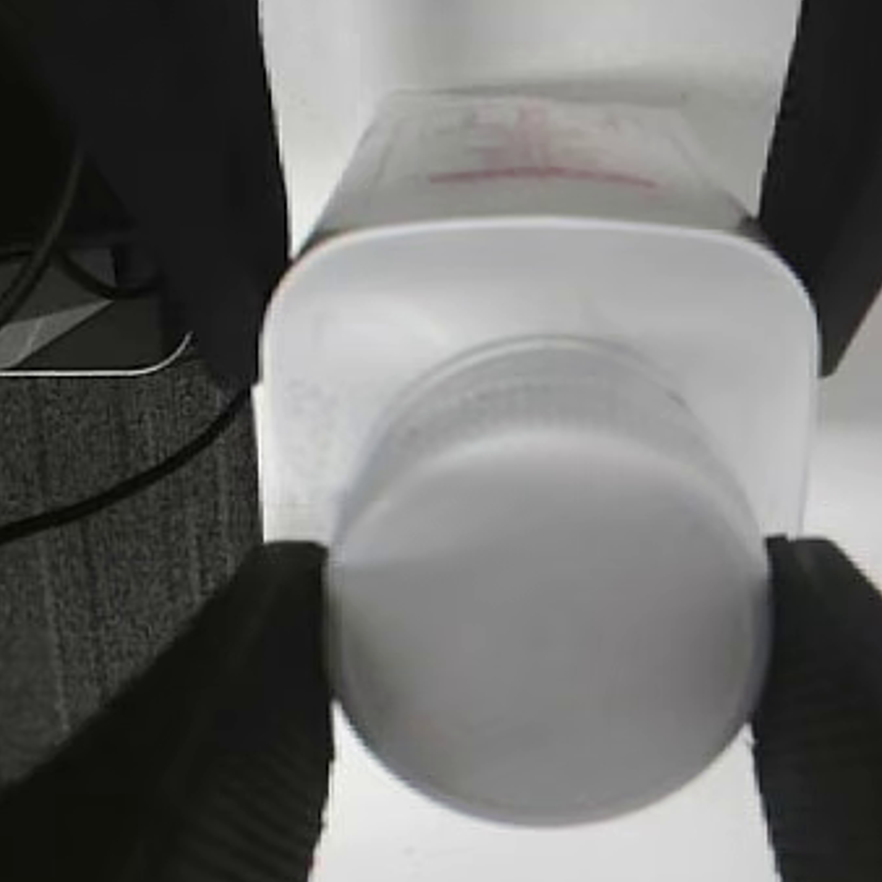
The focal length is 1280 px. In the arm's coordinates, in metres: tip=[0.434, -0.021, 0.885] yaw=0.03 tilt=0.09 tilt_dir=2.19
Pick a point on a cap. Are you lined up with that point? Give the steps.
Cap: pixel (549, 643)
Spot straight below the gripper: (549, 638)
Offset right in the picture ≈ 0.000 m
Offset up in the picture ≈ 0.005 m
Picture right, in the arm's axes = (cos(yaw), sin(yaw)) = (cos(0.03), sin(0.03)) = (1.000, 0.030)
Picture up, in the arm's axes = (-sin(yaw), cos(yaw)) = (-0.030, 1.000)
Move = offset right × picture right + offset up × picture up = 0.000 × (1.000, 0.030) + 0.005 × (-0.030, 1.000) = (0.000, 0.005) m
New position = tip + move = (0.434, -0.021) + (0.000, 0.005) = (0.434, -0.016) m
Length of the move = √(0.000² + 0.005²) = 0.005 m
Lined up (within 0.02 m)? 0.005 < 0.02, so yes
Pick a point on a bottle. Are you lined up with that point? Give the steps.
Bottle: pixel (544, 288)
Spot straight below the gripper: (549, 638)
Offset right in the picture ≈ -0.001 m
Offset up in the picture ≈ 0.030 m
Picture right, in the arm's axes = (cos(yaw), sin(yaw)) = (cos(0.03), sin(0.03)) = (1.000, 0.030)
Picture up, in the arm's axes = (-sin(yaw), cos(yaw)) = (-0.030, 1.000)
Move = offset right × picture right + offset up × picture up = -0.001 × (1.000, 0.030) + 0.030 × (-0.030, 1.000) = (-0.002, 0.030) m
New position = tip + move = (0.434, -0.021) + (-0.002, 0.030) = (0.432, 0.009) m
Length of the move = √((-0.002)² + 0.030²) = 0.030 m
Lined up (within 0.02 m)? 0.030 ≥ 0.02, so no
